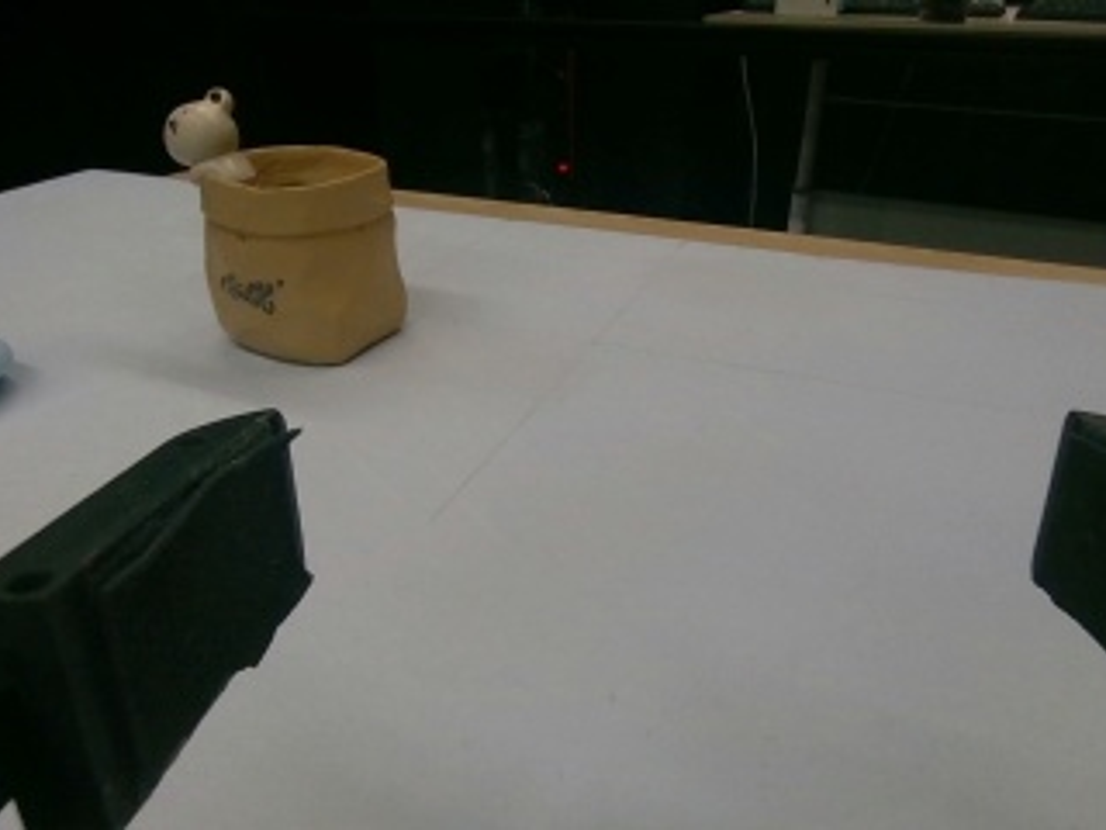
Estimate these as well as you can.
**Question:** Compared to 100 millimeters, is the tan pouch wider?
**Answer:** Nope

